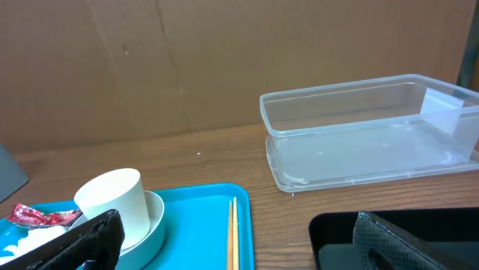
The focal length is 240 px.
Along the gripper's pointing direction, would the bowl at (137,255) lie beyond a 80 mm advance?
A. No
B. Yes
B.

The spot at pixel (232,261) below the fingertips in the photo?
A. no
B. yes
B.

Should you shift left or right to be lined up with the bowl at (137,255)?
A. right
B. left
B.

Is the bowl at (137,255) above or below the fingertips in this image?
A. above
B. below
B.

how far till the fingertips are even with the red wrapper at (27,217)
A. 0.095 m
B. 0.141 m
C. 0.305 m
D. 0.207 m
D.

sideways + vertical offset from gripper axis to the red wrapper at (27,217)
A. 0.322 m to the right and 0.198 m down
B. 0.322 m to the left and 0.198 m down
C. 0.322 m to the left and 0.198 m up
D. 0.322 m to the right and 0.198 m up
B.

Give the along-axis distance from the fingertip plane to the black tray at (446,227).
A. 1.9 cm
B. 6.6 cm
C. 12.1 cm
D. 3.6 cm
C.

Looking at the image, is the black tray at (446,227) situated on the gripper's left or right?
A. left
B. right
B.

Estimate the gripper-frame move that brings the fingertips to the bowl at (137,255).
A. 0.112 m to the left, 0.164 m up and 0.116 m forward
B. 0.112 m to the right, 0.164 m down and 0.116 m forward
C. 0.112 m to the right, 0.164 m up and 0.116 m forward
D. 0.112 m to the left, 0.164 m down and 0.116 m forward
D.

